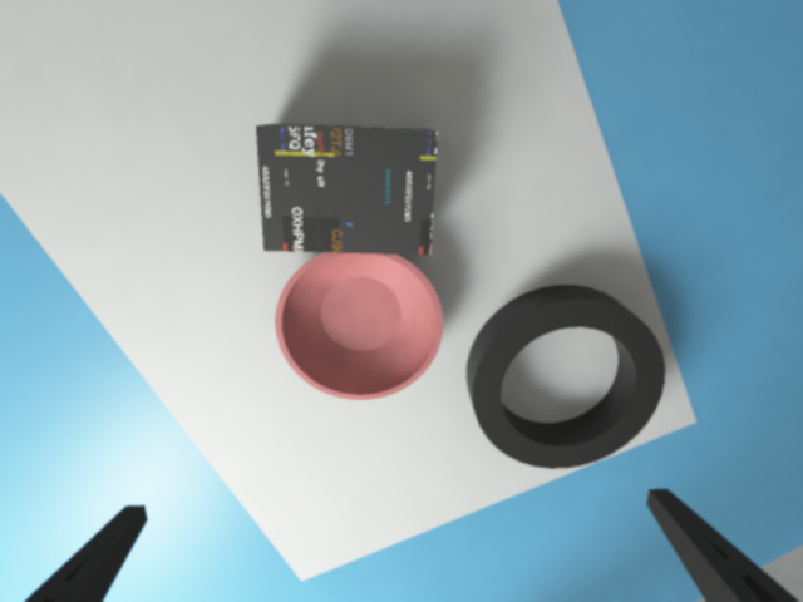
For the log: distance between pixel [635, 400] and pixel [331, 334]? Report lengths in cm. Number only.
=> 17.6
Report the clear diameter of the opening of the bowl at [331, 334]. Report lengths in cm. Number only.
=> 8.2
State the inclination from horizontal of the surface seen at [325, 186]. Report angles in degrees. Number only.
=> 0
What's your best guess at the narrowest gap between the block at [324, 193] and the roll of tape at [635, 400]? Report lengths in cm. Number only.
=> 6.2
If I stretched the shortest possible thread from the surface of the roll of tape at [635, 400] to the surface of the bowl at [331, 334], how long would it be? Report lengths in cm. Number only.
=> 2.4
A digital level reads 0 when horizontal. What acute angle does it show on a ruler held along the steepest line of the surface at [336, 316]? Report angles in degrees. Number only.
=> 0
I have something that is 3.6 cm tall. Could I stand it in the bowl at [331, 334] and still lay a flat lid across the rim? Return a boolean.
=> false
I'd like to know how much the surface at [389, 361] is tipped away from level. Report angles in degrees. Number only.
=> 37
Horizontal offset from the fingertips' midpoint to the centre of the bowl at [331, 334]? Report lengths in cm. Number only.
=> 3.2
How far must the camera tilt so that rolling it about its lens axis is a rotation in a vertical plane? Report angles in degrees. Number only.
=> 69
